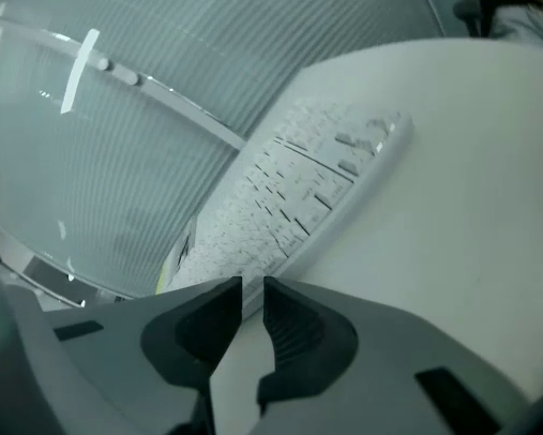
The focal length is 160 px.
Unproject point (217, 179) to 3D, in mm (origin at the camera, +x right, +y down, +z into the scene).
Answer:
(-148, -104, 422)

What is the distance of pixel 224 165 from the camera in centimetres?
40.4

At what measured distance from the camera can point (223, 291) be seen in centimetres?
8.9

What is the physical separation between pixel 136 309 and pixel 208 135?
1.285 feet

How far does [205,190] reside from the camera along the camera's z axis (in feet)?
1.420

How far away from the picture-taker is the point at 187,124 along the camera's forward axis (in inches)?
12.32

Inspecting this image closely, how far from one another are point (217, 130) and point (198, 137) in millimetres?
56

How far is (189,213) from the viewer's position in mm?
465

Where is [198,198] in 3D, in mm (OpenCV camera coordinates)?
(-214, -52, 444)

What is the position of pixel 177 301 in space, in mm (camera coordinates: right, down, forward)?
(-41, 39, 63)

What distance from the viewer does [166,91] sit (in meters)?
0.240

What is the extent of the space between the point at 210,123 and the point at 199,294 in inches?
14.18

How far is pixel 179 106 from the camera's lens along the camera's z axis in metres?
0.268

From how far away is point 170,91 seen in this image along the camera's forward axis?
0.245 m

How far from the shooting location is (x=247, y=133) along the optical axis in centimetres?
36.6
